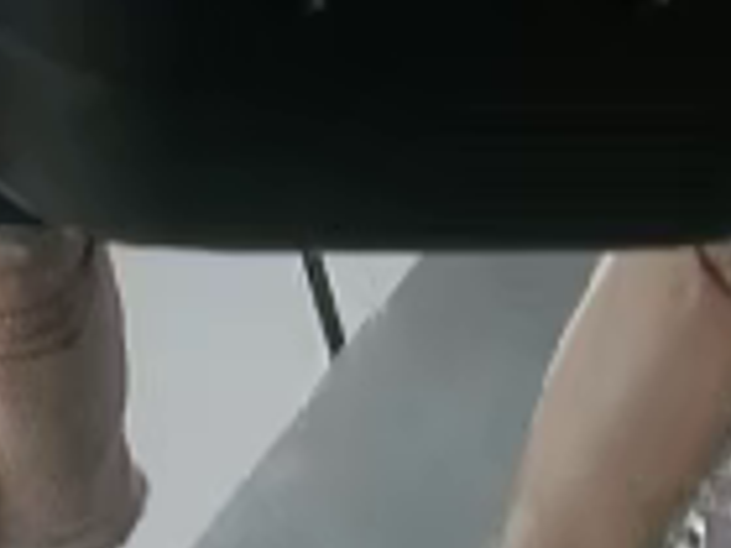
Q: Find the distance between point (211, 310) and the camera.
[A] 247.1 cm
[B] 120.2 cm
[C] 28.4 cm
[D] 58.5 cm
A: B
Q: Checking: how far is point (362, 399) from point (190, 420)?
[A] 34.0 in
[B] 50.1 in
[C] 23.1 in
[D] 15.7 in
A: A
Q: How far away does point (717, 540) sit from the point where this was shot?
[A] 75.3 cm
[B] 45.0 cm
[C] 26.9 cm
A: C
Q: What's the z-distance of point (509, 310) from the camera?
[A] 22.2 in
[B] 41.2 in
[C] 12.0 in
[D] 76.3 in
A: C
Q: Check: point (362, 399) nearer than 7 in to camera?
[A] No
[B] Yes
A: A
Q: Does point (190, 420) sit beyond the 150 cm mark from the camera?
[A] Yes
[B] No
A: B
